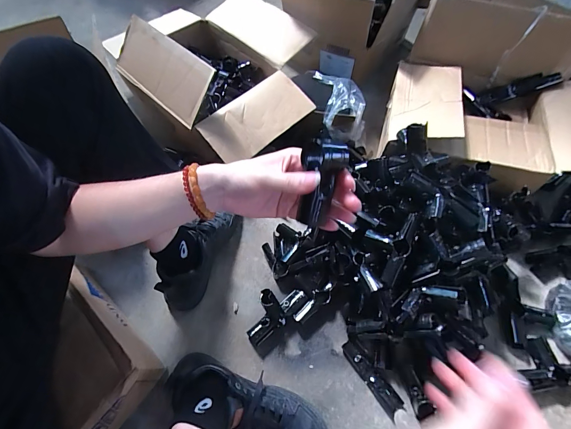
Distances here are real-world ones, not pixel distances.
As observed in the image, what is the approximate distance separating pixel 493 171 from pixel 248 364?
624mm

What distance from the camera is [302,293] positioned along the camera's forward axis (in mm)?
632

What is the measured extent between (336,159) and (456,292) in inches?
14.23

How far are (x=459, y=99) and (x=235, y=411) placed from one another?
0.747 meters

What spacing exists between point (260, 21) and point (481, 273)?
2.736 ft

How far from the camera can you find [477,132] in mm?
724

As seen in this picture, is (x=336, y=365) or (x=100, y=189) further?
(x=336, y=365)

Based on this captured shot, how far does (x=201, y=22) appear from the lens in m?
0.908

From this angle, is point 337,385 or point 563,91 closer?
point 337,385

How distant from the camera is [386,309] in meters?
0.555

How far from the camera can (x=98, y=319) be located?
505 mm

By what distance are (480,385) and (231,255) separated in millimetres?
509

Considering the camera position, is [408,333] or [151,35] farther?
[151,35]

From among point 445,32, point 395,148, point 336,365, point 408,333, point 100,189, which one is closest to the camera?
point 100,189

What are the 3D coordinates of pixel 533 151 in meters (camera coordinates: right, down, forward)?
(0.503, -0.130, 0.689)

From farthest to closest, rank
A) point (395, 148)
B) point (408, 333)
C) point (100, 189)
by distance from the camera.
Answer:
1. point (395, 148)
2. point (408, 333)
3. point (100, 189)

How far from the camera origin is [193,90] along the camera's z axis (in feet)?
2.232

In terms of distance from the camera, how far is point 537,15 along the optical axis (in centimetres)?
70.4

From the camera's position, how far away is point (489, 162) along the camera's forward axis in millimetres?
633

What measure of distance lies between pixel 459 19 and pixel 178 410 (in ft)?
3.126

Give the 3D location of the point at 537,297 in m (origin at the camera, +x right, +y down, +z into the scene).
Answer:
(0.509, 0.167, 0.696)

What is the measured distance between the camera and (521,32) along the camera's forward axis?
71.4 cm

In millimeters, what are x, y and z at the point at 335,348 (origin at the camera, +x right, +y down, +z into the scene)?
(90, 249, 613)
